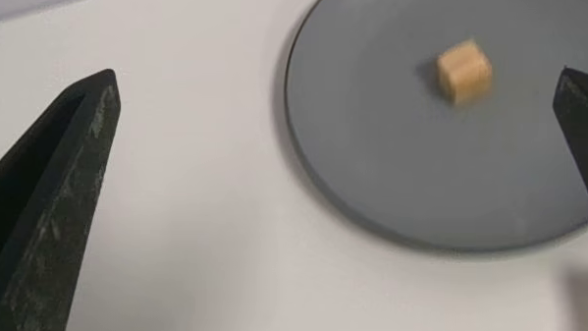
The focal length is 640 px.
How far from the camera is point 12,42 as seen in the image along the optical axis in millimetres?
500

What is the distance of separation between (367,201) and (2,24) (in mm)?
341

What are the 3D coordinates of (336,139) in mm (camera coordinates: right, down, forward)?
(27, -17, 401)

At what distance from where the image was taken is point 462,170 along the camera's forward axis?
0.384 metres

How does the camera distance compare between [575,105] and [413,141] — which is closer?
[575,105]

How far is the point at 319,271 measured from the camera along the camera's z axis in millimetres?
384

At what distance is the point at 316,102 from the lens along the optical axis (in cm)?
41.1

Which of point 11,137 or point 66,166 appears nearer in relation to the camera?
point 66,166

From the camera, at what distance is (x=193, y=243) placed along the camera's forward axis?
406 mm

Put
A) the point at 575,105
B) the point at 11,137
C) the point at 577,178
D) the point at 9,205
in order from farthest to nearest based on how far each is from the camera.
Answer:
the point at 11,137 > the point at 577,178 > the point at 575,105 > the point at 9,205

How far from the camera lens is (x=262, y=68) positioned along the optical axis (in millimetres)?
444

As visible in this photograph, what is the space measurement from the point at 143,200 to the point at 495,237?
222 millimetres

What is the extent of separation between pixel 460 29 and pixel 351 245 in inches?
6.34

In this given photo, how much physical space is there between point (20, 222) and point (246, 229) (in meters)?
0.323

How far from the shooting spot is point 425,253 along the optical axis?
0.377 m

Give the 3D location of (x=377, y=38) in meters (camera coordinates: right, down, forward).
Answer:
(0.057, -0.087, 0.428)

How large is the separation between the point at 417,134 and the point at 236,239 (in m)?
0.131

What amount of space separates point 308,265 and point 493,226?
0.109 meters

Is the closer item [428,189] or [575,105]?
[575,105]

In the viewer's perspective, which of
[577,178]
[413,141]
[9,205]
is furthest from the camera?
[413,141]

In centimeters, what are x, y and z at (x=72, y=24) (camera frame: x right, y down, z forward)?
(-17.7, -11.3, 49.4)

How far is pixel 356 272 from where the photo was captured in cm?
38.0

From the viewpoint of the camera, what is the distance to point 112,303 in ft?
1.323
